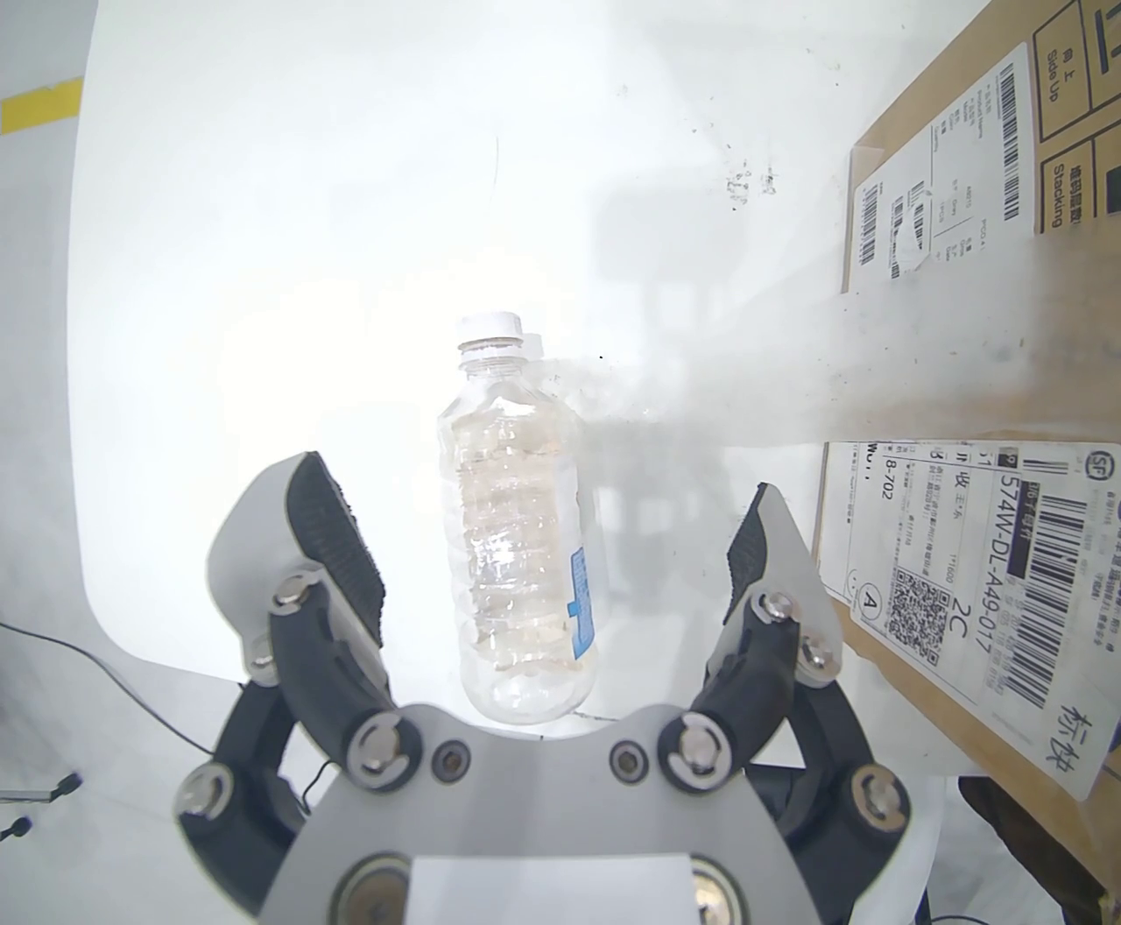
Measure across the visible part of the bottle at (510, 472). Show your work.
Physical span ≈ 18.0 cm
Opposite edges: (498, 312), (531, 723)
Span in pixels = sqrt((531 - 498)^2 + (723 - 312)^2) = 412 px
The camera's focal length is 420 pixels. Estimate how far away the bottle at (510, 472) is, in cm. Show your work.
Distance from the camera = focal length * physical span / span in pixels = 420 * 18.0 / 412 = 18.3 cm
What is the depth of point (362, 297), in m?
0.227
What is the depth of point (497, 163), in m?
0.211
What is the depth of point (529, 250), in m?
0.215
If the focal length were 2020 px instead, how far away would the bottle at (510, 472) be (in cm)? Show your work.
Distance from the camera = focal length * physical span / span in pixels = 2020 * 18.0 / 412 = 88.3 cm
